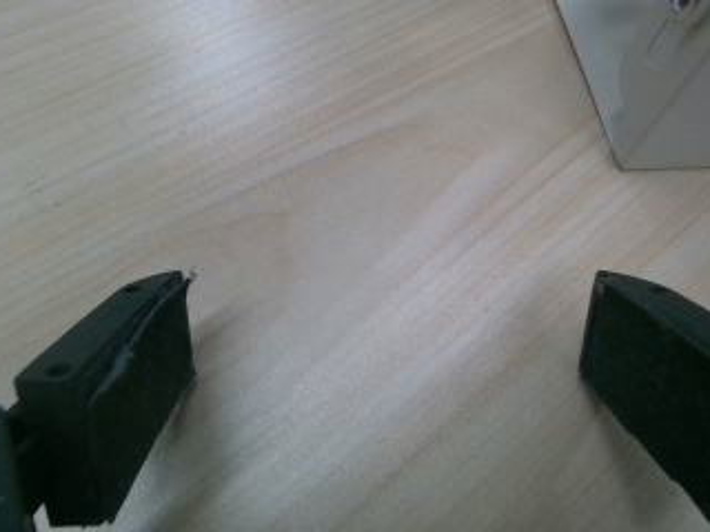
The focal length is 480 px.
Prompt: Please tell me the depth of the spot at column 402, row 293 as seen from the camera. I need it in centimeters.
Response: 12.4cm

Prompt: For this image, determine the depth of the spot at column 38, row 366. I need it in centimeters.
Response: 5.9cm

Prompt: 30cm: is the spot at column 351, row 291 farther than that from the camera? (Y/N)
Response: N

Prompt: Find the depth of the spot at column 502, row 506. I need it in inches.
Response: 4.0in

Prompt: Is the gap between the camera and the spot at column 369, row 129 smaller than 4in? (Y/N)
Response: N

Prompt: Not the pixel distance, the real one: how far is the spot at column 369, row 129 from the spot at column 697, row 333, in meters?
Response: 0.103m

